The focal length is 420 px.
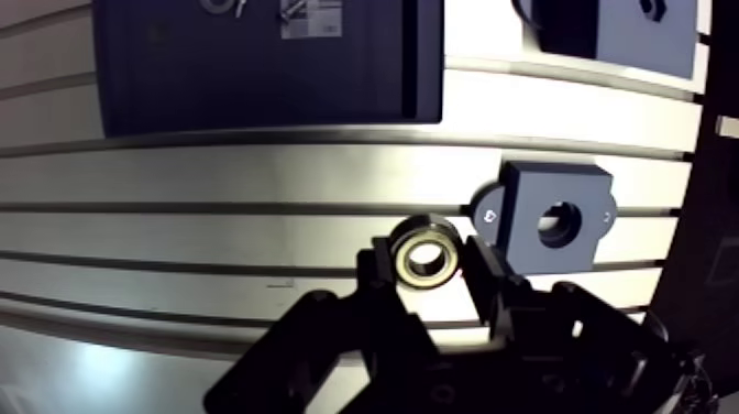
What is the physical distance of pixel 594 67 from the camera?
246 mm

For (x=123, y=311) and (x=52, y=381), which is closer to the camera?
(x=123, y=311)

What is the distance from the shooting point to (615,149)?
0.27m

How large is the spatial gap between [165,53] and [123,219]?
132 mm

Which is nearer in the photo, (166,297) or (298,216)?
(298,216)

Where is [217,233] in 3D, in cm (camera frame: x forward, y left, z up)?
(29.3, 9.8, -1.6)

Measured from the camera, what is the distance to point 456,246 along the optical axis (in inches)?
6.89

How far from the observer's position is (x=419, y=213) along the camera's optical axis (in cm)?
29.1

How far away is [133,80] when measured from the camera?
0.24 metres

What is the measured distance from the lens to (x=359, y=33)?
23.4 centimetres

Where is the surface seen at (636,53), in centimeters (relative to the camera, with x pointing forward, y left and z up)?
(17.5, -14.9, 8.3)

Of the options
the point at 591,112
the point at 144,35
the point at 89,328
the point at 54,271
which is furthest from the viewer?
the point at 89,328

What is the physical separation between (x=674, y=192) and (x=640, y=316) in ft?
0.42

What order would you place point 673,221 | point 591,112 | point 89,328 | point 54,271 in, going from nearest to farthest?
point 591,112
point 673,221
point 54,271
point 89,328

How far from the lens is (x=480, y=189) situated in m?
0.28

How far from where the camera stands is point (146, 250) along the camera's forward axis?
298 millimetres

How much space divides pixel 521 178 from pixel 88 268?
343 millimetres

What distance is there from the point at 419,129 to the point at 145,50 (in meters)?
0.19

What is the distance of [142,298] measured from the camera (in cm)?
31.7

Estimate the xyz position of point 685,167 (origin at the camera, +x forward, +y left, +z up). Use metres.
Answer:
(0.270, -0.276, 0.036)

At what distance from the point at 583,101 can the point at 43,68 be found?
0.39 meters

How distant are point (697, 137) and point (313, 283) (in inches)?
13.68
